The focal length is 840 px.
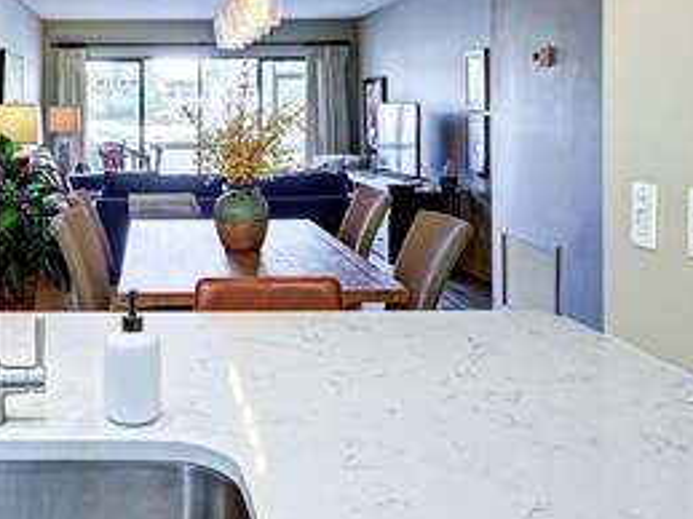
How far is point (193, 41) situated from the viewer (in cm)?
1031

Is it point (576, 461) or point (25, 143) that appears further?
point (25, 143)

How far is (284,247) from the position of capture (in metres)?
3.72

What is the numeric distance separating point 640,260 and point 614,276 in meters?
0.10

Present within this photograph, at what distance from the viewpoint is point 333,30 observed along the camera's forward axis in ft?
35.1

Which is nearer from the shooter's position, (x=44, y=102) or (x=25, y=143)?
(x=25, y=143)

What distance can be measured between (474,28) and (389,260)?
6.79 ft

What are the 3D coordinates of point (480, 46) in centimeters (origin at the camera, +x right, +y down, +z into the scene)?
(106, -174, 688)

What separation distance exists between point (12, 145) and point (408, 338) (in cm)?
477

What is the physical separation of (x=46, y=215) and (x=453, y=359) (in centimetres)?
413

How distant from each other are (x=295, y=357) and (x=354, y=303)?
1.32 m

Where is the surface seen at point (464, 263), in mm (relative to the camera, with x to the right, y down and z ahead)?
(963, 4, 7484)

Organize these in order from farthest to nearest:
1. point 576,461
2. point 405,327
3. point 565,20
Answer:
point 565,20
point 405,327
point 576,461

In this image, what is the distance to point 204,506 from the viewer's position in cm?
114

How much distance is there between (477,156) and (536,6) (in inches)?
80.9

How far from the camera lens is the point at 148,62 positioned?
10.4 metres

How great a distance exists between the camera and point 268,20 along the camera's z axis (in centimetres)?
379

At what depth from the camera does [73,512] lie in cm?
114

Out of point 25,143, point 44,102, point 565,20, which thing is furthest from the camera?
point 44,102

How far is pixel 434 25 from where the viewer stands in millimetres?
7951

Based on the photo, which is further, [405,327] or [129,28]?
[129,28]

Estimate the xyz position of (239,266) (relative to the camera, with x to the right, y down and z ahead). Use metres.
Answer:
(-0.43, 0.02, 3.31)

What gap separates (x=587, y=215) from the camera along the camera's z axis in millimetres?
4647
